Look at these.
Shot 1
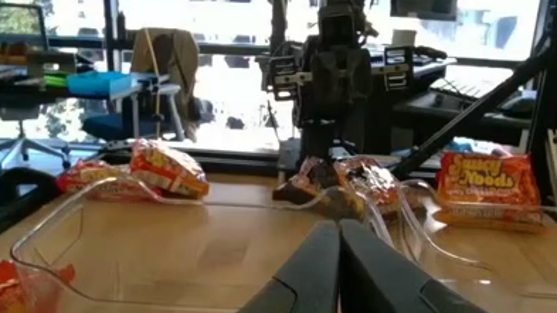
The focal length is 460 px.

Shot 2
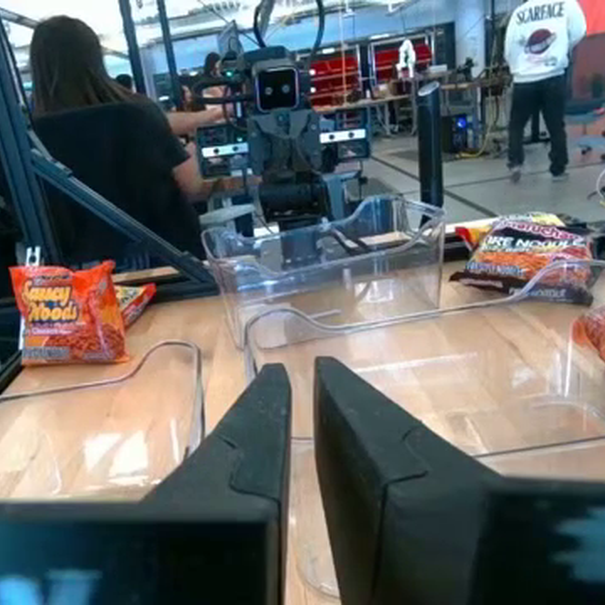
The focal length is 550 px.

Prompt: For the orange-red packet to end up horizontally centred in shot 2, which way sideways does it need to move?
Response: right

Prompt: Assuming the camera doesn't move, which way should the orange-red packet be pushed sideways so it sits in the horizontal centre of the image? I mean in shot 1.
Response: left

